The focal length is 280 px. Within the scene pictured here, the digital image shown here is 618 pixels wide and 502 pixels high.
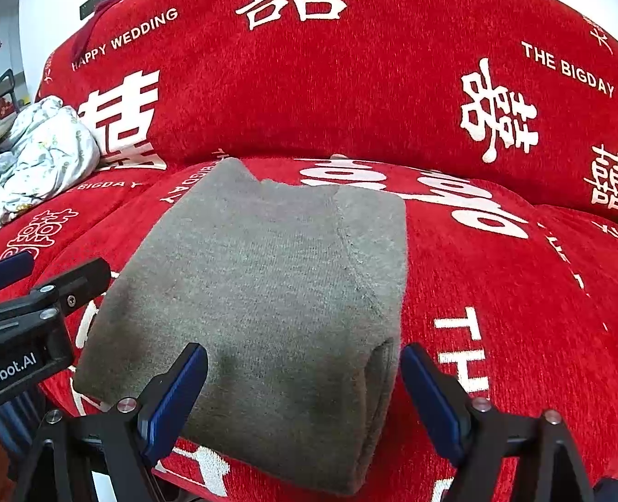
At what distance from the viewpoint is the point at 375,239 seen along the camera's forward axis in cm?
19.5

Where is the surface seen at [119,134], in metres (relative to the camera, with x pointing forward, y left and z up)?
(0.577, 0.491, 0.317)

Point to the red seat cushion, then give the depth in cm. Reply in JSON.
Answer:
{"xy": [517, 326], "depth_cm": 18.7}

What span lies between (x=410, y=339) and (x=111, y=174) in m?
0.756

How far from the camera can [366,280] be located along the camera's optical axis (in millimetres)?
165

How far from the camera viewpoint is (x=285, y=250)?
0.622 ft

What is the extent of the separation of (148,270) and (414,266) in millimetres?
221

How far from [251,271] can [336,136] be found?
398 mm

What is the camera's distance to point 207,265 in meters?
0.177

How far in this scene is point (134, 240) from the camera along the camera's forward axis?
0.298 meters

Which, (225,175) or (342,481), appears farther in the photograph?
(225,175)

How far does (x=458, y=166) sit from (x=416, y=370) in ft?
1.638

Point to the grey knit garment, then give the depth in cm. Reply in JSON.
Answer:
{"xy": [264, 308], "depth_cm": 15.4}

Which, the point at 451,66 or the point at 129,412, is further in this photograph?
the point at 451,66

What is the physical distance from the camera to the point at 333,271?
0.172 metres

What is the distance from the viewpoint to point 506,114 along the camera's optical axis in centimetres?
39.8

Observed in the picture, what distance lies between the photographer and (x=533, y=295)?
213 mm

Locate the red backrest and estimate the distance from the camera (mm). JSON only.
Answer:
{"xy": [333, 96], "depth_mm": 452}

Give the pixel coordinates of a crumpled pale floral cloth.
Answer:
(29, 160)

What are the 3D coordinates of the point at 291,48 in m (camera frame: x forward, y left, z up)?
(0.435, 0.030, 0.384)

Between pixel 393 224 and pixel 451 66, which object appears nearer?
pixel 393 224
